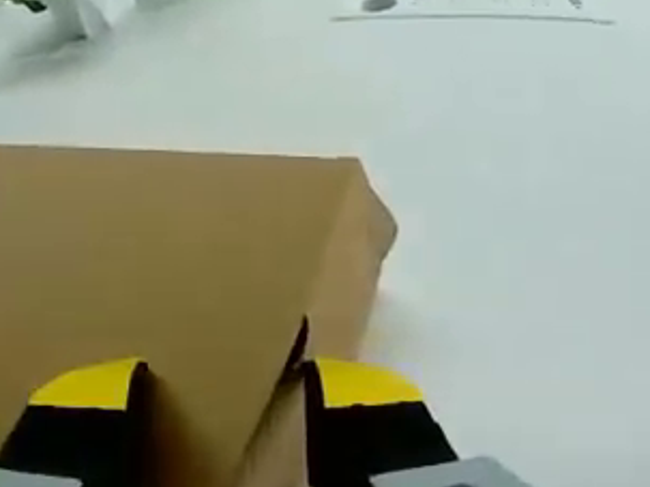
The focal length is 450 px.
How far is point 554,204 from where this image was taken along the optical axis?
0.239 metres

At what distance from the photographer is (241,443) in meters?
0.103

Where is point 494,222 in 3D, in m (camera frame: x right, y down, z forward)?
(0.096, -0.009, 0.243)

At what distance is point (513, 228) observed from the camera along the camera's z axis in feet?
0.780

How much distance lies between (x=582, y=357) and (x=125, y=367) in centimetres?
19.3

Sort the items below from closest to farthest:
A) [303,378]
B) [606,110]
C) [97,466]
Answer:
[97,466] → [303,378] → [606,110]

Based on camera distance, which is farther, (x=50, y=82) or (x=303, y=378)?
(x=50, y=82)

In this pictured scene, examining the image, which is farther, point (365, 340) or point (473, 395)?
point (365, 340)

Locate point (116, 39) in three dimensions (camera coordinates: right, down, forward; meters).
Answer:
(-0.287, -0.286, 0.541)

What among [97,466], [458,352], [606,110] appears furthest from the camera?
[606,110]

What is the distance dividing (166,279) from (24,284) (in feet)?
0.209

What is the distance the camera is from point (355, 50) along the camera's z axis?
1.244 feet

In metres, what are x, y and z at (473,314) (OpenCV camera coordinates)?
(0.074, 0.036, 0.215)

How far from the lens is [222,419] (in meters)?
0.107

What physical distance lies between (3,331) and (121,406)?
8.5 cm

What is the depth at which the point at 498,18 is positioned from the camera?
36.8 centimetres

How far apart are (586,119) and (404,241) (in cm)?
16.4

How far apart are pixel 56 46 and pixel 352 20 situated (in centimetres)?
52.5

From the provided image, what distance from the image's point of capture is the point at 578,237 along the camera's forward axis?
0.224m

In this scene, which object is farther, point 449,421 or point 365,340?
point 365,340

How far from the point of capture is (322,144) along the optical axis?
311 mm

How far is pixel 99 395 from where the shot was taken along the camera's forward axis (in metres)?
0.089

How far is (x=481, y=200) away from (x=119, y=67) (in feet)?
1.466
